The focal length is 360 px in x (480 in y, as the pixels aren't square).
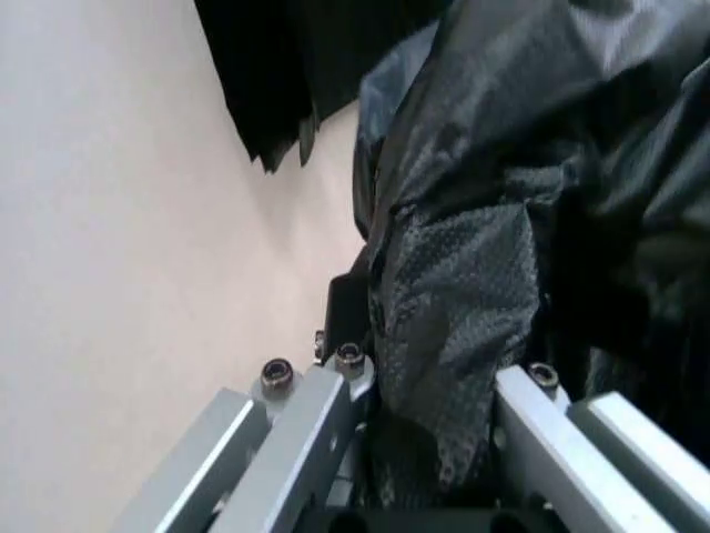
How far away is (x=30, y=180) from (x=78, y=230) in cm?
3.8

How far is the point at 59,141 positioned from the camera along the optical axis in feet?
0.854

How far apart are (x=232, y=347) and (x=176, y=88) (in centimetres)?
18.3

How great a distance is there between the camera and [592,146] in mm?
110

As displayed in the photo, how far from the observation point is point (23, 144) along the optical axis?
0.824 ft

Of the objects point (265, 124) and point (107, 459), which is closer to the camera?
point (265, 124)

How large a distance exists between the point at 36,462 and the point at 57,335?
8.1 cm

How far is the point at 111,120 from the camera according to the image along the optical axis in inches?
10.79

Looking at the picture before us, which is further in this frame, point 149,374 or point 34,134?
point 149,374

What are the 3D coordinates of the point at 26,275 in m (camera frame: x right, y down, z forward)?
(-0.244, 0.004, 0.264)

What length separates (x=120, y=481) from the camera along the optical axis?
0.322 meters

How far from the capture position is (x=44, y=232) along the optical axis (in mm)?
265

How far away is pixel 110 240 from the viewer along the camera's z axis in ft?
0.943

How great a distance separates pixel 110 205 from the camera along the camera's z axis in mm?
283

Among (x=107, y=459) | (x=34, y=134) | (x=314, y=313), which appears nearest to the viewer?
(x=34, y=134)

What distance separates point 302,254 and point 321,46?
0.509ft

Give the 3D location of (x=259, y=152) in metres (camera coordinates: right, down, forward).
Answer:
(-0.073, -0.067, 0.279)

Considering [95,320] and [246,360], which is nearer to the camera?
[95,320]

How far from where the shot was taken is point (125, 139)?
0.281m

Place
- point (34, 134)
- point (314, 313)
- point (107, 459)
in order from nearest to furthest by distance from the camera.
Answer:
point (34, 134)
point (107, 459)
point (314, 313)

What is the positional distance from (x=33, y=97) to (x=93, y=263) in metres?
0.096

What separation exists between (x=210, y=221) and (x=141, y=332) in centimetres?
9.3

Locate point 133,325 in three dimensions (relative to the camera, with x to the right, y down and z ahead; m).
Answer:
(-0.190, 0.037, 0.307)
